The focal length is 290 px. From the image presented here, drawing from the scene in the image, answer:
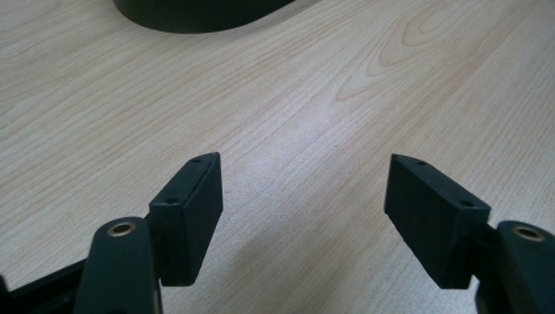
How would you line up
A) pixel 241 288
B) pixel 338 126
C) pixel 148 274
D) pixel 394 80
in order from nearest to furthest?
1. pixel 148 274
2. pixel 241 288
3. pixel 338 126
4. pixel 394 80

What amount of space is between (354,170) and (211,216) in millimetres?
80

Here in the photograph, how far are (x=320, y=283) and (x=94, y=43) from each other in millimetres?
211

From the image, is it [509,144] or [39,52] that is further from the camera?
[39,52]

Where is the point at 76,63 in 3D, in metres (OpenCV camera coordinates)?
(-0.132, -0.062, 0.185)

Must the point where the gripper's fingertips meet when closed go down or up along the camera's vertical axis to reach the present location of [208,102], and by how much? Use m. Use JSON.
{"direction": "up", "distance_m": 0.039}

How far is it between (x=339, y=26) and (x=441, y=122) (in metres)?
0.10

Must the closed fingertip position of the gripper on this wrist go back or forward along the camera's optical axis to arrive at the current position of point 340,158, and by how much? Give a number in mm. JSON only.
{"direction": "forward", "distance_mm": 32}

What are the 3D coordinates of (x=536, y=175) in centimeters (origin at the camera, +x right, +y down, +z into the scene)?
(12.9, 0.9, 14.1)

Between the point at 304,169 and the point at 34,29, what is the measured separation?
8.77 inches

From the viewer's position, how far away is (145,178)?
139 millimetres

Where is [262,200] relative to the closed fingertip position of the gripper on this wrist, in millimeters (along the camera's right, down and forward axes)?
(-17, 13, 19)

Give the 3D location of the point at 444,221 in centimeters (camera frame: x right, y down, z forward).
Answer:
(4.1, 1.6, 7.0)

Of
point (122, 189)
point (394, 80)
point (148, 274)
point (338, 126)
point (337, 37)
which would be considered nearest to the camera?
point (148, 274)

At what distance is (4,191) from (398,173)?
0.572 ft

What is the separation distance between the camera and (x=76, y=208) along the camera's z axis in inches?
5.10

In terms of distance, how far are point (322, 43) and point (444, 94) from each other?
0.09 m

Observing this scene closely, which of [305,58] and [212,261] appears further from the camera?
[305,58]

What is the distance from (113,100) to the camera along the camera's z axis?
167 millimetres

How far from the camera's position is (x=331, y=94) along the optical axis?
17.0cm

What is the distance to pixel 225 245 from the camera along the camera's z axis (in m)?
0.12

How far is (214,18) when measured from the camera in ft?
0.65

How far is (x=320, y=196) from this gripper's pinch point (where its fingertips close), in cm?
2.5

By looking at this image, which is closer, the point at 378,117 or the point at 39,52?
the point at 378,117

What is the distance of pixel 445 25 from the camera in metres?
0.21

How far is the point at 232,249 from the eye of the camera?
120 millimetres

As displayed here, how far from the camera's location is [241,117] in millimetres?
160
